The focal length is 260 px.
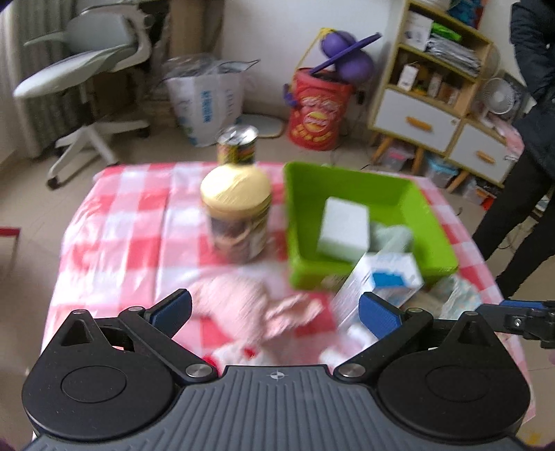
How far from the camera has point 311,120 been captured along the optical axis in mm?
1050

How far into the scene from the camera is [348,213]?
385 millimetres

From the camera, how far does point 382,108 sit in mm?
904

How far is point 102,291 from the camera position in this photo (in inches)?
11.35

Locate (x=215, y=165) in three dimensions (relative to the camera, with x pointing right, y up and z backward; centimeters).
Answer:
(-11.9, 13.3, -47.6)

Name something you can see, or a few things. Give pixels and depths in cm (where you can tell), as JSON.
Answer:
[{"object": "pale green cloth", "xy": [392, 236], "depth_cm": 36.2}, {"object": "white sponge block", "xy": [343, 226], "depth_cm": 36.5}, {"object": "drink can", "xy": [239, 146], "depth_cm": 31.7}, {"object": "person", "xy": [530, 138]}, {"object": "pink soft toy", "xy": [250, 305], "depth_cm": 24.7}, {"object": "green bin", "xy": [350, 187], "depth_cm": 43.9}]

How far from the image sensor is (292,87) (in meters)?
1.05

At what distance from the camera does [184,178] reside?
44.5 centimetres

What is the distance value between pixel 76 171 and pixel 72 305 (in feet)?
3.18

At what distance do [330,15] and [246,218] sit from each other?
3.785 feet

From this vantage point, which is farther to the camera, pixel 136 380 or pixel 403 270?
pixel 403 270

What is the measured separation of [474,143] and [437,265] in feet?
3.06

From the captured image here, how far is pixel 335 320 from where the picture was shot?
304 mm

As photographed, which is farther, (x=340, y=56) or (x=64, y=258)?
(x=340, y=56)

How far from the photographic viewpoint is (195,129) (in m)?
1.03

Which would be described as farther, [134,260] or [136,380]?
[134,260]

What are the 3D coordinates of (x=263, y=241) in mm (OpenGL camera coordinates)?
(-18, -9, -338)

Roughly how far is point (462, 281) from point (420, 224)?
0.14 meters
